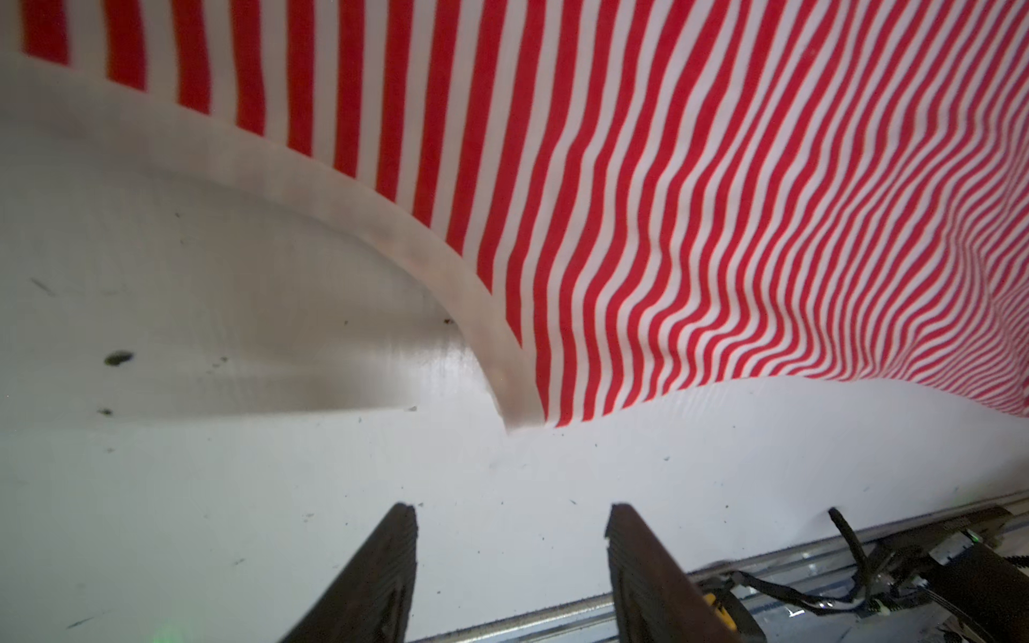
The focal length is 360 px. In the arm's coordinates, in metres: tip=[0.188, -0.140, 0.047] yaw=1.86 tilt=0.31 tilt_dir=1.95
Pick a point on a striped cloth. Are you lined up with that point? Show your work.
Striped cloth: at (723, 191)
Where the gripper would land: (471, 411)
Gap right in the image ≈ 0.087 m
Gap up in the image ≈ 0.071 m
Image right, in the arm's axes = (cos(yaw), sin(yaw)) = (cos(1.86), sin(1.86)) = (-0.285, 0.958)
Image up, in the arm's axes = (-sin(yaw), cos(yaw)) = (-0.958, -0.285)
Move = gap right * image right + gap up * image up = 0.087 * (-0.285, 0.958) + 0.071 * (-0.958, -0.285) = (-0.093, 0.063) m
New position = tip + move = (0.188, -0.140) + (-0.093, 0.063) = (0.095, -0.077) m
Length of the move = sqrt((-0.093)^2 + 0.063^2) = 0.112 m
Lined up (within 0.02 m)? 0.112 >= 0.02, so no
